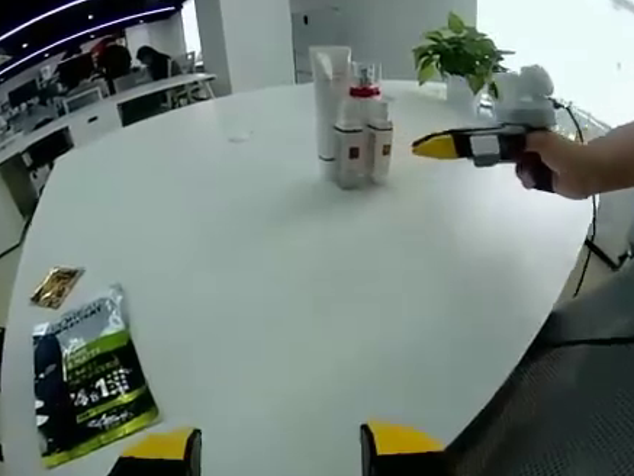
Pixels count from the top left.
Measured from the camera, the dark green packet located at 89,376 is 6.9 inches away.
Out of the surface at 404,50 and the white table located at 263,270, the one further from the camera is the surface at 404,50.
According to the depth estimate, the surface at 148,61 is 100.5 inches from the camera.
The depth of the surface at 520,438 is 5.9 inches.
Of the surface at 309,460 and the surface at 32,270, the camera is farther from the surface at 32,270.
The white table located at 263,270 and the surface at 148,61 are 136.4 inches apart.
